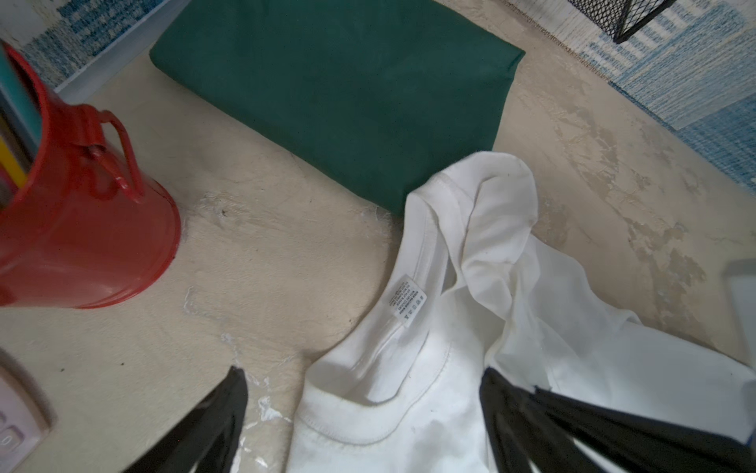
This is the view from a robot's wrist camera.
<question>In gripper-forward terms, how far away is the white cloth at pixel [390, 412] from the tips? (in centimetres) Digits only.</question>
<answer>4.9</answer>
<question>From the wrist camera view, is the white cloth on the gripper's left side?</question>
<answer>no</answer>
